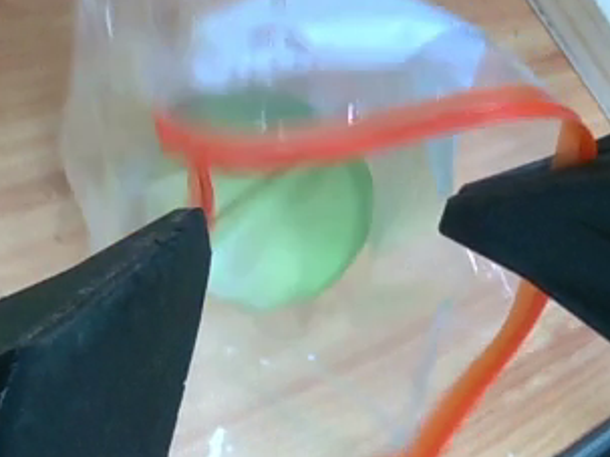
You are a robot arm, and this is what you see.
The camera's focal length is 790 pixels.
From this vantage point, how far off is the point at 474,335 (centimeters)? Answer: 49.4
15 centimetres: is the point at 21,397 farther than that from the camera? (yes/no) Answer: no
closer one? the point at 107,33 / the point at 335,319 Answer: point at 107,33
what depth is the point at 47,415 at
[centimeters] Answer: 9.3
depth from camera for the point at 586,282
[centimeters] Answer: 20.3
